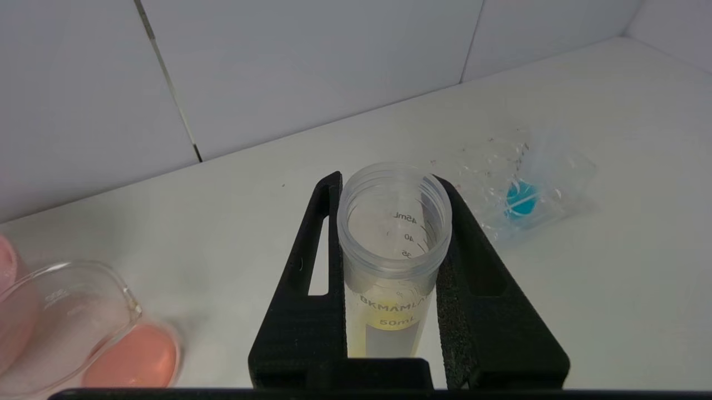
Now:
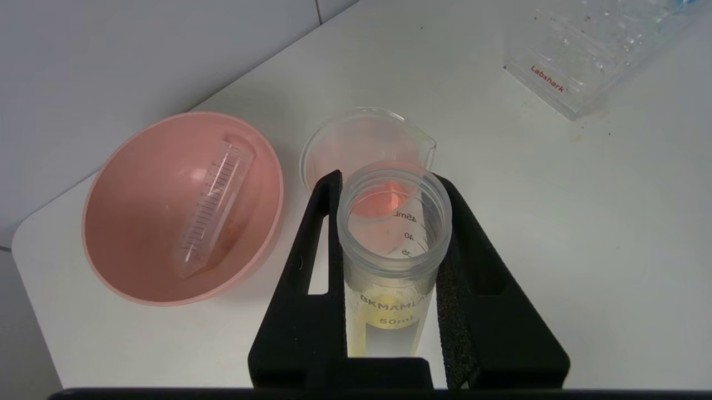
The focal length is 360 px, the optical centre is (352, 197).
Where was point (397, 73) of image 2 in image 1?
[240, 224]
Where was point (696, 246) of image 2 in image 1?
out of view
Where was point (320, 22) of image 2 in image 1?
[200, 160]
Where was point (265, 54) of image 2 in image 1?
[130, 178]
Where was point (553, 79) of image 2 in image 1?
hidden
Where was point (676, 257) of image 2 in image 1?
out of view
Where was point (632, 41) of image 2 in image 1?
hidden
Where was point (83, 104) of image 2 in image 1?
out of view
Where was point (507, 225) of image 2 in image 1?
out of view
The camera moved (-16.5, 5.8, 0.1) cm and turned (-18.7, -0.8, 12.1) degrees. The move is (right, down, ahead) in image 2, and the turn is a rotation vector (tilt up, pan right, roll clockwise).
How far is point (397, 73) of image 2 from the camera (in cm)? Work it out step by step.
In image 1: (240, 224)
Lens distortion: small
Without the rotation = (240, 224) rotated by (18.7, 0.8, -12.1) degrees = (239, 129)
Disparity in x = 239 - 397 = -158 px
Pixels from centre = 239 - 352 = -113 px
Depth = (focal length * move right - pixels from centre * move ahead) / disparity = (360 * (-16.5) - (-113) * 0.1) / (-158) = (-5940 - (-11.3)) / (-158) = -5928.7 / (-158) = 37.5 cm
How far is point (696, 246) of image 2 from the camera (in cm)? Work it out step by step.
In image 1: out of view, so can't triangulate
Estimated depth ≈ 28.9 cm
